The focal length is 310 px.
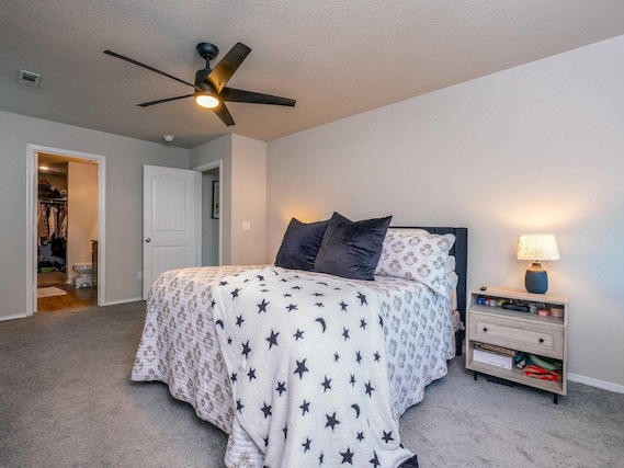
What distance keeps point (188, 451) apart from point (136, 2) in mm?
2505

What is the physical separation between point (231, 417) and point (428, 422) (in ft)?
3.65

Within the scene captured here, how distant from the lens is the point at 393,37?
2186mm

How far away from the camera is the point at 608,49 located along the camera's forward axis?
2.26 meters

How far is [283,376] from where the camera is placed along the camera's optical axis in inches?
50.7

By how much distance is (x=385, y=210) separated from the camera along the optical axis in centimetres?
339

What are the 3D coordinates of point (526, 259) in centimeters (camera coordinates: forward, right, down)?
(228, 151, 18)

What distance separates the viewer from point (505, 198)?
2.66m

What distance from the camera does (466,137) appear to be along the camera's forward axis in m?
2.84

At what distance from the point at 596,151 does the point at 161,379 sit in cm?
342

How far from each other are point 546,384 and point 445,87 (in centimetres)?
249

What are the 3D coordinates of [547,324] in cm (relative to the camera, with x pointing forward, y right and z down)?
(209, 152, 59)

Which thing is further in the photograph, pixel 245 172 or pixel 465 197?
pixel 245 172

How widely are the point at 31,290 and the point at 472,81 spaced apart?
17.6 feet

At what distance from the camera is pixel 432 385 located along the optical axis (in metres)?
2.27

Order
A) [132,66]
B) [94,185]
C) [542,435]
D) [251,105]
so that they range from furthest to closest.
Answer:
1. [94,185]
2. [251,105]
3. [132,66]
4. [542,435]

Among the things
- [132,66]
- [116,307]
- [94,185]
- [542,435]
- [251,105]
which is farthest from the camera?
[94,185]

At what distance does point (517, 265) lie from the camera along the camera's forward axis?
8.54 feet

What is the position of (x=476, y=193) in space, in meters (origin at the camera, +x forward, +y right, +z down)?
(2.80, 1.43, -0.35)

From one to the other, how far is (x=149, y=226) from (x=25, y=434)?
131 inches

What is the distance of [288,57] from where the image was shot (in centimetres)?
241

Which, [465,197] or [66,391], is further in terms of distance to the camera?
[465,197]
